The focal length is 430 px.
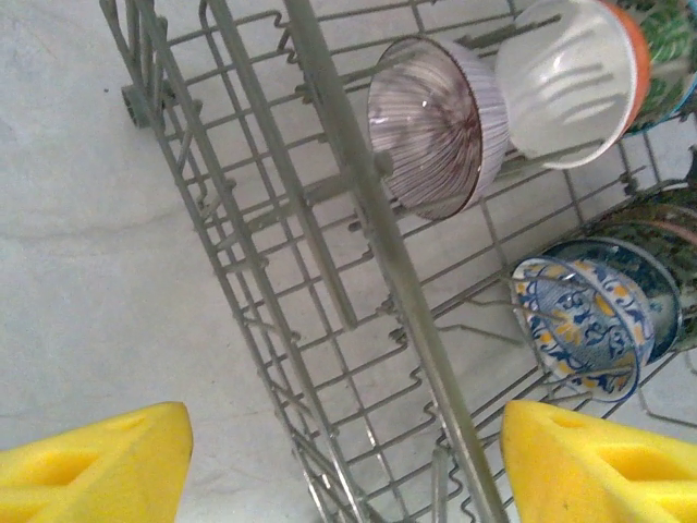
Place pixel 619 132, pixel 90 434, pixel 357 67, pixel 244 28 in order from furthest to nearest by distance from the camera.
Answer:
pixel 357 67
pixel 244 28
pixel 619 132
pixel 90 434

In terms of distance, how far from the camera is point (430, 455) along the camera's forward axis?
1.157ft

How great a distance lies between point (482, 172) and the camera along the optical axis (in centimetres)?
23.8

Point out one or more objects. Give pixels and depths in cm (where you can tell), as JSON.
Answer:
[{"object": "blue-and-yellow bowl", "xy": [583, 321], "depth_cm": 31.6}, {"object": "striped bowl", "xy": [436, 124]}, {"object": "white bowl", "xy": [572, 82]}]

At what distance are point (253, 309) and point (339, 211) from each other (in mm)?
99

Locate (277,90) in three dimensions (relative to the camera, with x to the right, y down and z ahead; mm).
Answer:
(-50, -131, 326)

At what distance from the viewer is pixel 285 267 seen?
322 mm

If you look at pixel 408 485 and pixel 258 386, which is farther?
pixel 408 485

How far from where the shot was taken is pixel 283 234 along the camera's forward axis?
32.4cm

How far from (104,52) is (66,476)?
298 millimetres

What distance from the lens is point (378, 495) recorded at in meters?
0.328

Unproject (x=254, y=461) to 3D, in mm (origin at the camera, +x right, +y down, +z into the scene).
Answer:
(-62, 140, 300)

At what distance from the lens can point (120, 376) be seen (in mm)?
272

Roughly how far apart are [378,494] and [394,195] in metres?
0.232

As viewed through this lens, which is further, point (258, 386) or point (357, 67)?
point (357, 67)

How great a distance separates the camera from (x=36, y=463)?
0.223 feet

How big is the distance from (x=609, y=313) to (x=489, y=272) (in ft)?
0.346

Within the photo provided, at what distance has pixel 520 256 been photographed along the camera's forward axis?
1.257 feet
